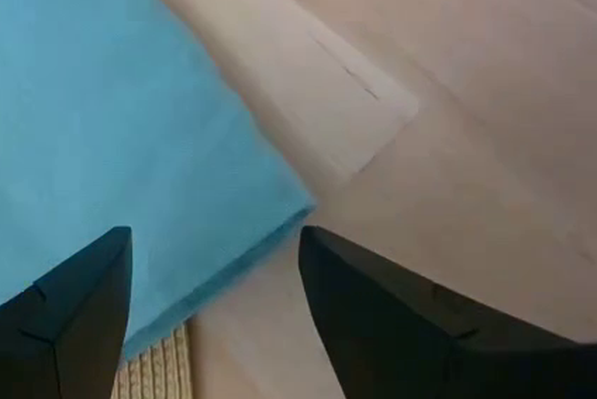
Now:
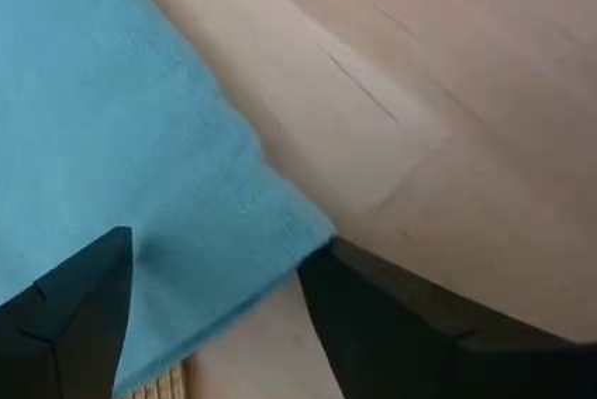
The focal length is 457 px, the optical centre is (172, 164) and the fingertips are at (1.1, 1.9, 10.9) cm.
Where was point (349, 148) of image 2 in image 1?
[333, 123]
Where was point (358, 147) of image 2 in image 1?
[341, 122]
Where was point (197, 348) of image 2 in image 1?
[199, 309]
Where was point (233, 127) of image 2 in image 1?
[229, 106]
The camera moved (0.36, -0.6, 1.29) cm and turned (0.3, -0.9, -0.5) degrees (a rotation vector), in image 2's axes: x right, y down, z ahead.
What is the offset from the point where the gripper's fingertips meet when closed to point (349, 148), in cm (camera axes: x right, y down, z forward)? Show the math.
Same point in image 1: (333, 123)
Lens distortion: small
With the camera's turn undone = (333, 123) rotated by (-0.3, 0.9, 0.5) degrees = (341, 127)
Shift in y = 127 - 148 = -21 px
Pixels from centre = 127 - 164 = -37 px
Depth = (focal length * move down - pixels from centre * move ahead) / shift = (457 * (-0.6) - (-37) * 1.29) / (-21) = (-274.2 - (-47.73)) / (-21) = -226.47 / (-21) = 10.8 cm
Right of the camera = (x - centre x) * depth / focal length = (349 - 172) * 10.8 / 457 = 4.2 cm
Down from the camera = (y - centre y) * depth / focal length = (148 - 164) * 10.8 / 457 = -0.4 cm
Offset = (right, down, depth) - fingertips = (4.2, -0.4, 10.8) - (1.1, 1.9, 10.9) = (3.1, -2.3, -0.1) cm
Between the fingers? no
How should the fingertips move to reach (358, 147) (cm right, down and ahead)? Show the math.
Same point in image 1: (341, 122)
Lens distortion: small
With the camera's turn undone = (341, 122) rotated by (-0.3, 0.9, 0.5) degrees = (349, 126)
Shift in y = 126 - 147 = -21 px
Pixels from centre = 126 - 164 = -38 px
Depth = (focal length * move down - pixels from centre * move ahead) / shift = (457 * (-0.6) - (-38) * 1.29) / (-21) = (-274.2 - (-49.02)) / (-21) = -225.18 / (-21) = 10.7 cm
Right of the camera = (x - centre x) * depth / focal length = (358 - 172) * 10.7 / 457 = 4.4 cm
Down from the camera = (y - centre y) * depth / focal length = (147 - 164) * 10.7 / 457 = -0.4 cm
Offset = (right, down, depth) - fingertips = (4.4, -0.4, 10.7) - (1.1, 1.9, 10.9) = (3.3, -2.3, -0.2) cm
Between the fingers? no
